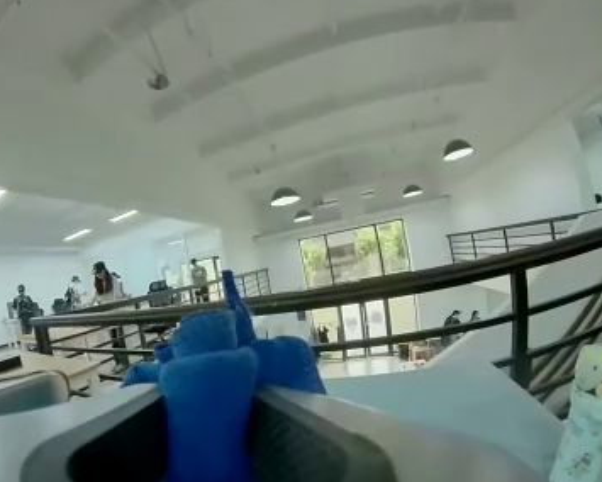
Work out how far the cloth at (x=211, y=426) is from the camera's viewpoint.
The depth is 8.0 centimeters.

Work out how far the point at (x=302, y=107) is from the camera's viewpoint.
The depth is 443.3 centimeters.

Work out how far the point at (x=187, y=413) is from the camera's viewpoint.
The depth is 7.9 centimeters.

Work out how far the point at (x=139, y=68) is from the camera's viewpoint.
The depth is 229.7 centimeters.

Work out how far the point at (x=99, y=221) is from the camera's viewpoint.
The depth is 485.7 centimeters.

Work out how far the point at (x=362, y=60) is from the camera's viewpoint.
The depth is 355.9 centimeters.

